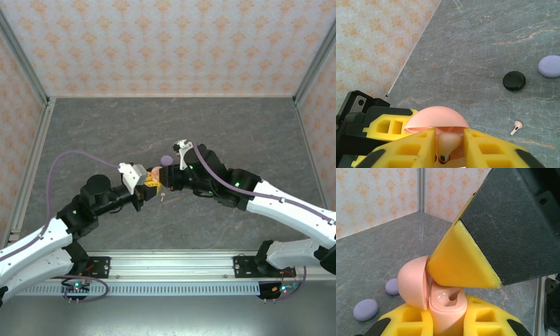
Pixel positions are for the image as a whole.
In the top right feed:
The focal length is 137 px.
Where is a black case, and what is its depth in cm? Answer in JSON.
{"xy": [513, 81], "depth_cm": 31.2}
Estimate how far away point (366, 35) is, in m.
0.545
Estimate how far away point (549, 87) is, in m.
0.287
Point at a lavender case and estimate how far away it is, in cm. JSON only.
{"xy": [550, 65], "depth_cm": 28.3}
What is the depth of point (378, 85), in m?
0.639
